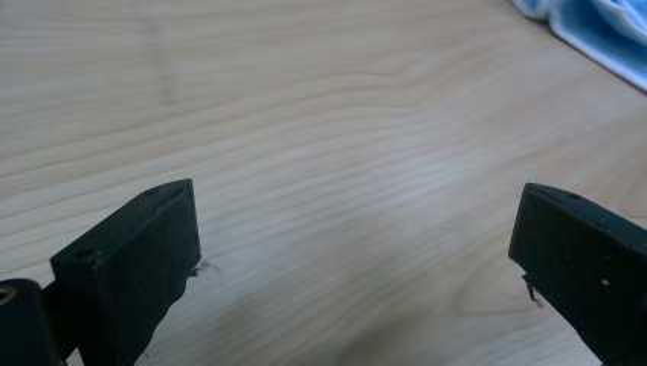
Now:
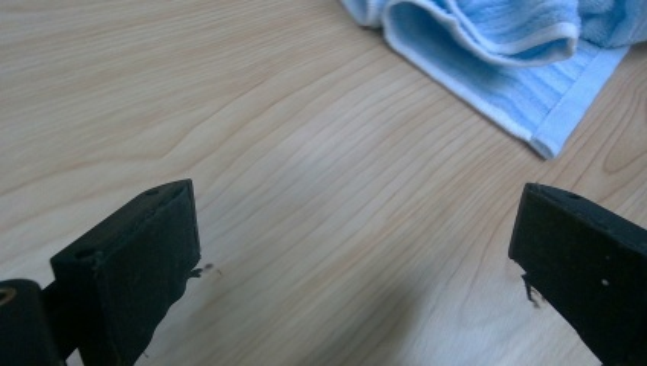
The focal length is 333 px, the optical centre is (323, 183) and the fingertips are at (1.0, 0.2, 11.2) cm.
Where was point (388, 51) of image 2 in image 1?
[551, 36]
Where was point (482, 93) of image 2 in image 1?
[638, 72]
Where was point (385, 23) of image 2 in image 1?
[552, 13]
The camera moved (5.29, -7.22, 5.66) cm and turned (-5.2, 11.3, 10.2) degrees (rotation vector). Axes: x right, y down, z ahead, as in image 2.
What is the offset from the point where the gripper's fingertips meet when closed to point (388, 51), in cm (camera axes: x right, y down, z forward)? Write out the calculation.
In image 1: (551, 36)
Lens distortion: small
With the camera's turn undone = (551, 36) rotated by (5.2, -11.3, -10.2) degrees = (444, -16)
Disparity in y = -16 - 51 = -67 px
Pixels from centre = -16 - 183 = -199 px
Depth = (focal length · move down - pixels from centre · move ahead) / disparity = (333 · (-7.22) - (-199) · 5.66) / (-67) = (-2404.26 - (-1126.34)) / (-67) = -1277.92 / (-67) = 19.1 cm
Right of the camera = (x - centre x) · depth / focal length = (388 - 323) · 19.1 / 333 = 3.7 cm
Down from the camera = (y - centre y) · depth / focal length = (51 - 183) · 19.1 / 333 = -7.6 cm
Offset = (right, down, depth) - fingertips = (3.7, -7.6, 19.1) - (1.0, 0.2, 11.2) = (2.7, -7.8, 7.9) cm
Between the fingers? no
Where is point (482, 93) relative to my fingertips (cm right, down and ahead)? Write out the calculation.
In image 1: (638, 72)
Lens distortion: small
With the camera's turn undone = (638, 72) rotated by (5.2, -11.3, -10.2) degrees = (518, 12)
Disparity in y = 12 - 93 = -81 px
Pixels from centre = 12 - 183 = -171 px
Depth = (focal length · move down - pixels from centre · move ahead) / disparity = (333 · (-7.22) - (-171) · 5.66) / (-81) = (-2404.26 - (-967.86)) / (-81) = -1436.4 / (-81) = 17.7 cm
Right of the camera = (x - centre x) · depth / focal length = (482 - 323) · 17.7 / 333 = 8.5 cm
Down from the camera = (y - centre y) · depth / focal length = (93 - 183) · 17.7 / 333 = -4.8 cm
Offset = (right, down, depth) - fingertips = (8.5, -4.8, 17.7) - (1.0, 0.2, 11.2) = (7.5, -5.0, 6.5) cm
Between the fingers? no
